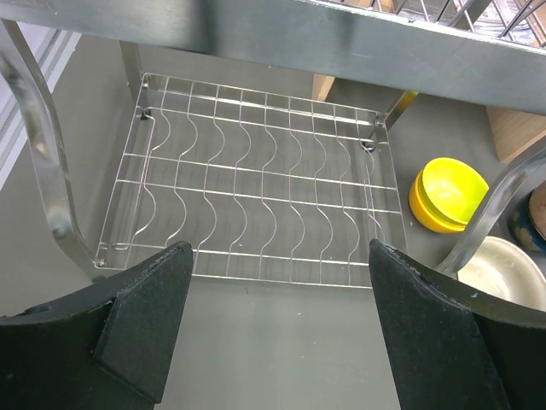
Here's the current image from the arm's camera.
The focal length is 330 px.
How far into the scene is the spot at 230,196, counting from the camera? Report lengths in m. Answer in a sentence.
The range from the camera to the spot at 230,196 is 0.491 m.
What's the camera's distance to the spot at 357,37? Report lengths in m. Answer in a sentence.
From where the picture was taken, the spot at 357,37 is about 0.132 m away.
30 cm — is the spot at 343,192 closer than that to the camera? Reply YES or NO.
NO
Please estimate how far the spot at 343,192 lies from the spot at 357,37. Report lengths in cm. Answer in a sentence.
The spot at 357,37 lies at a distance from the spot at 343,192 of about 41.1 cm.
